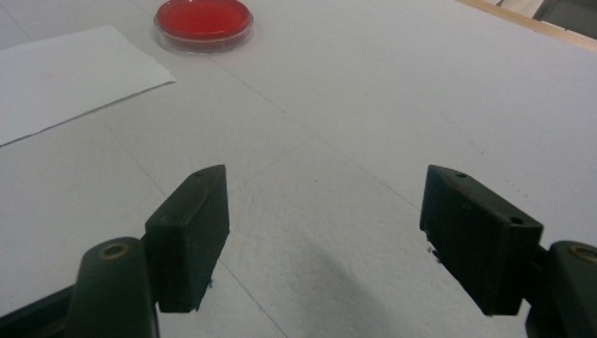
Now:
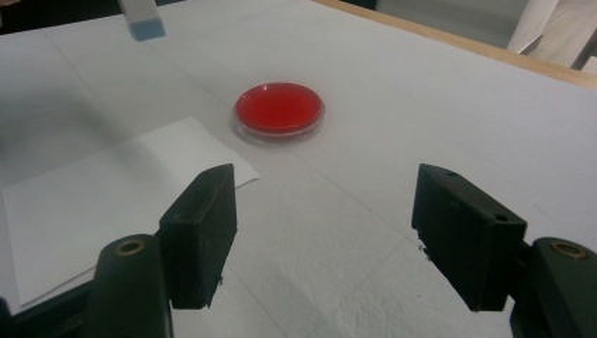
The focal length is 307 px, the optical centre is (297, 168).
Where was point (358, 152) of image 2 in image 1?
[282, 63]
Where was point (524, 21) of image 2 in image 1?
out of view
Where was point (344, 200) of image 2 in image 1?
[260, 103]
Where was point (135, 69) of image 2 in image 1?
out of view
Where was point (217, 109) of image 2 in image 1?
[139, 18]
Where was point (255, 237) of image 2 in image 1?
[163, 132]
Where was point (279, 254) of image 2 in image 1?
[186, 146]
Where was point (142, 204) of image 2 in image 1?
[42, 102]
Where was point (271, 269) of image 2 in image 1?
[175, 159]
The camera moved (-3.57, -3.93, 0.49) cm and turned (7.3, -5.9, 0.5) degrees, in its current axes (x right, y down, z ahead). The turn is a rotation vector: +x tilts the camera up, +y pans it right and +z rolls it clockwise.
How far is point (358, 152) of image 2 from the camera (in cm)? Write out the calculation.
Match in image 1: (282, 63)
Lens distortion: small
With the camera's turn undone = (282, 63) rotated by (-7.3, 5.9, -0.5) degrees = (313, 105)
Parallax in y = 105 − 152 = -47 px
Pixels from centre = 105 − 168 = -63 px
Depth = (focal length × move down − pixels from centre × move ahead) ÷ parallax = (307 × (-3.93) − (-63) × 0.49) ÷ (-47) = (-1206.51 − (-30.87)) ÷ (-47) = -1175.64 ÷ (-47) = 25.0 cm
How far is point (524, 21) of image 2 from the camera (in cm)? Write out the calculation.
Match in image 1: out of view, so can't triangulate
Estimated depth ≈ 137.9 cm
